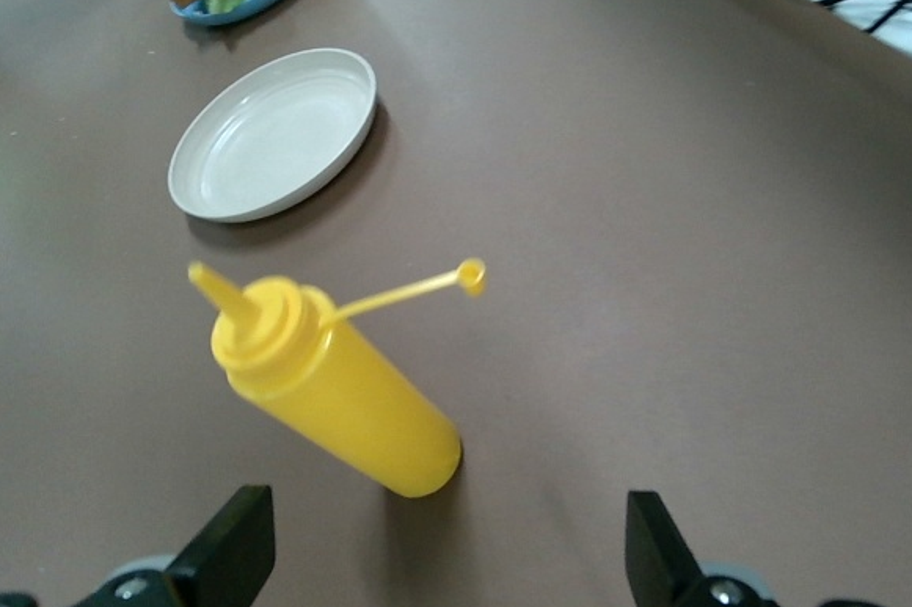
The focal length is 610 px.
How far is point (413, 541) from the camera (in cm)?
30.9
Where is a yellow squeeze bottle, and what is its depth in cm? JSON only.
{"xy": [291, 353], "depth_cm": 21.2}
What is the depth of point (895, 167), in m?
0.342
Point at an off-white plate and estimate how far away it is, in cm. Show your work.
Pixel: (273, 138)
Edge pixels: (175, 203), (373, 72)
Span in pixels = sqrt((373 - 175)^2 + (203 - 72)^2) = 237 px
True span: about 19.7 cm
Distance = focal length * true span / span in pixels = 610 * 19.7 / 237 = 50.7 cm
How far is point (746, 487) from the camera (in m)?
0.276
